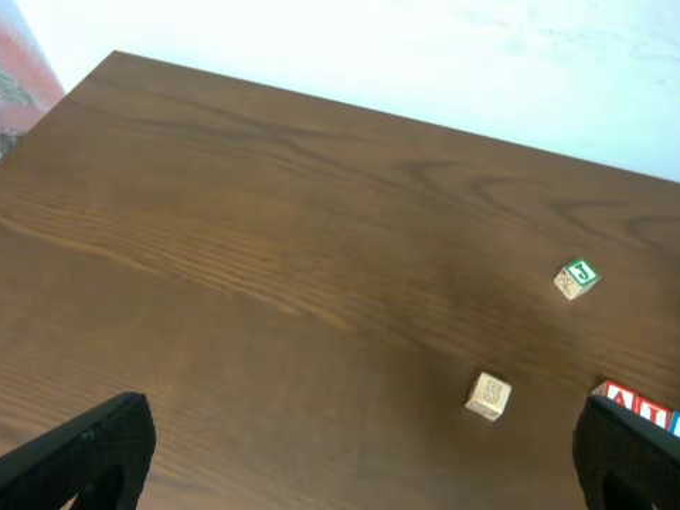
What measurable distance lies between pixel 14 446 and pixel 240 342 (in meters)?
0.21

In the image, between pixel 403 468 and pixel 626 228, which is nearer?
pixel 403 468

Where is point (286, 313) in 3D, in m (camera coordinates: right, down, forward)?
(-0.056, 0.063, 0.497)

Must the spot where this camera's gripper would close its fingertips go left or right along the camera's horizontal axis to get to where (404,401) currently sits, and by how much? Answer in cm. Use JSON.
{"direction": "right", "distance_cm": 6.0}

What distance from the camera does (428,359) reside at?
469mm

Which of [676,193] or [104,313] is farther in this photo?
[676,193]

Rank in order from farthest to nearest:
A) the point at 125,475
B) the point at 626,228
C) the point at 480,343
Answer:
the point at 626,228 → the point at 480,343 → the point at 125,475

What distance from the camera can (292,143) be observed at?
0.64m

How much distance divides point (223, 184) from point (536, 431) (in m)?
0.46

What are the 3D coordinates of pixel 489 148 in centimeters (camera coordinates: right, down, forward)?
(21.2, -15.2, 64.4)

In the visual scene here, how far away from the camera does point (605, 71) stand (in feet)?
1.86

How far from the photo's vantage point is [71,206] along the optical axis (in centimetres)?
57.6

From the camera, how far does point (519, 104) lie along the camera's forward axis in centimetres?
63.7

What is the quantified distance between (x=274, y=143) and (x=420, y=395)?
1.274 feet

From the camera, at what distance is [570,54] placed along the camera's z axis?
56.6cm

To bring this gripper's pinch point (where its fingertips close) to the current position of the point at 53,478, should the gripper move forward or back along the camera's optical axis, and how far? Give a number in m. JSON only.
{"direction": "back", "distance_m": 0.027}

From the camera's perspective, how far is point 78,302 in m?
0.50

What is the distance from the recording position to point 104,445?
3.18 inches

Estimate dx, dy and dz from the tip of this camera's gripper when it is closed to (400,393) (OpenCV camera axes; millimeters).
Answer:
(56, 102, 355)

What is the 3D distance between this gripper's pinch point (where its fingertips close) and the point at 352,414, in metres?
0.36

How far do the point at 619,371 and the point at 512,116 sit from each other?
377mm

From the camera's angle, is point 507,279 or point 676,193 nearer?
point 507,279

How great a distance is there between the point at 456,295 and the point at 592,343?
15.2cm

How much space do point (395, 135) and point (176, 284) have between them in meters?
0.36

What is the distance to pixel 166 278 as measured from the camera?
20.44 inches

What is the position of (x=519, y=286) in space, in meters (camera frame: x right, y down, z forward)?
(0.205, 0.036, 0.518)

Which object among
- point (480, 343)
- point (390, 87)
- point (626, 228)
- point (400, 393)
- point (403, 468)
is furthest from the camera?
point (390, 87)
